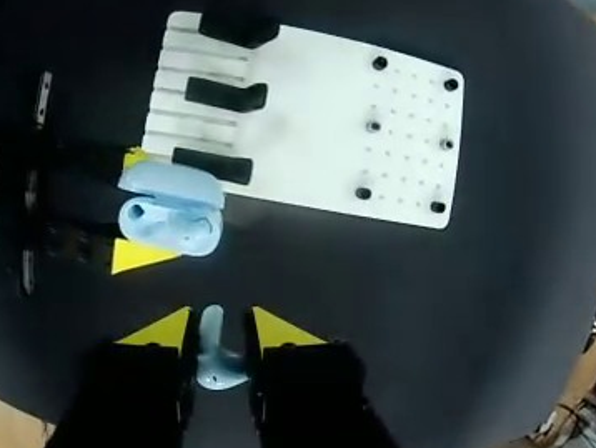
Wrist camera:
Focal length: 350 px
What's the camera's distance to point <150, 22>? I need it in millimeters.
267 millimeters

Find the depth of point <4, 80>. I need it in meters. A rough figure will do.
0.25 meters

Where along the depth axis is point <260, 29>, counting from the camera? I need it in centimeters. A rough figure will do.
25 centimeters

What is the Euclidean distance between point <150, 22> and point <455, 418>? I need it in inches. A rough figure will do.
23 inches

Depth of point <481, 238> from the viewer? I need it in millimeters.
348 millimeters

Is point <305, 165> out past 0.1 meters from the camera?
yep

